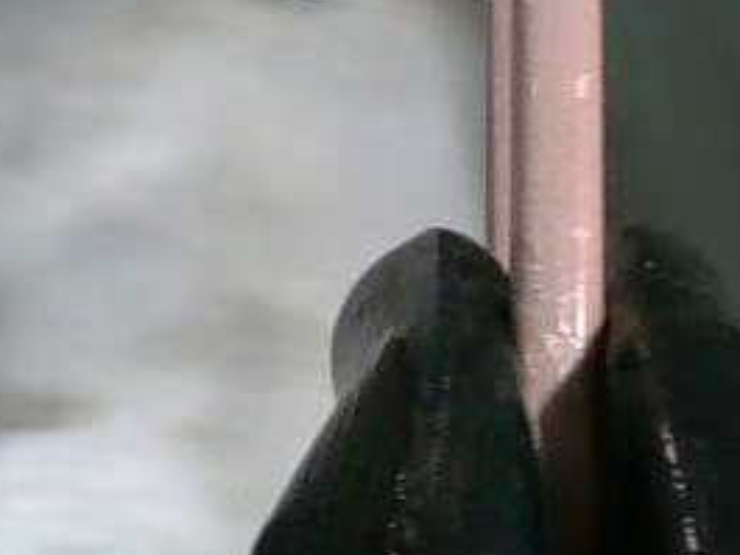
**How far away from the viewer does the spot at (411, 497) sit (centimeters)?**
Around 6.2 cm.

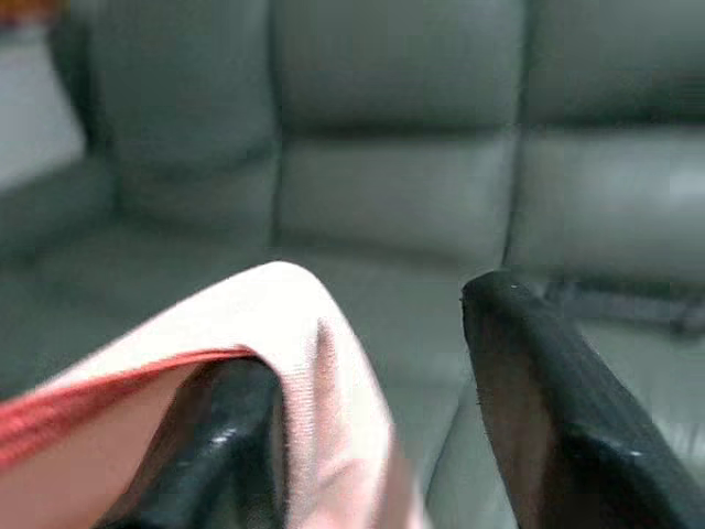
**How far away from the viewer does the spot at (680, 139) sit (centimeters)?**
Around 77.5 cm.

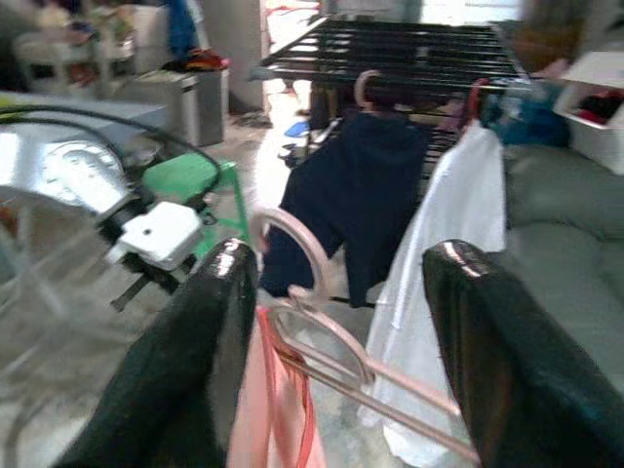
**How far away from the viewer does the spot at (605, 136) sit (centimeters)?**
Around 97.3 cm.

